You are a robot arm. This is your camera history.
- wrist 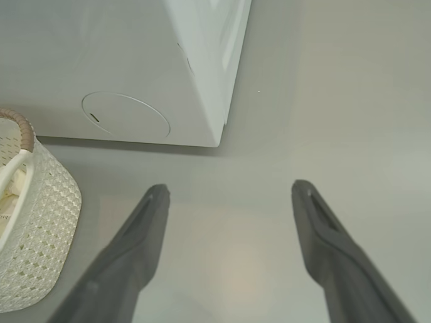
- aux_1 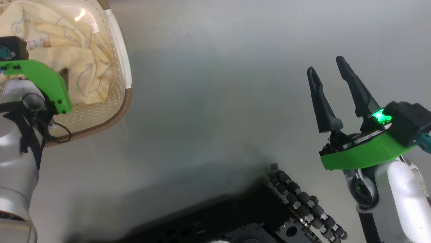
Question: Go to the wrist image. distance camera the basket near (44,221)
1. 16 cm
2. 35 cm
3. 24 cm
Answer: 2

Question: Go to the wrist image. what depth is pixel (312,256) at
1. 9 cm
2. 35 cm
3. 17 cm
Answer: 1

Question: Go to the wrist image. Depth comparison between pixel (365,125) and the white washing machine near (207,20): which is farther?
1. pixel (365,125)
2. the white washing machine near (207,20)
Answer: 1

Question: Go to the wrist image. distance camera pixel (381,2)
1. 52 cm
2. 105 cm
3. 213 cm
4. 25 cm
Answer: 1

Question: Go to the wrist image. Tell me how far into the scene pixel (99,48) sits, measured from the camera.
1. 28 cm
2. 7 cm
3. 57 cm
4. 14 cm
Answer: 1

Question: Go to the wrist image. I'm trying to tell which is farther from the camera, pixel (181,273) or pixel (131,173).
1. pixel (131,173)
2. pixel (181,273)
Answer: 1

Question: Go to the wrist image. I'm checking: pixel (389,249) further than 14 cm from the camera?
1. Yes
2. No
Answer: 1

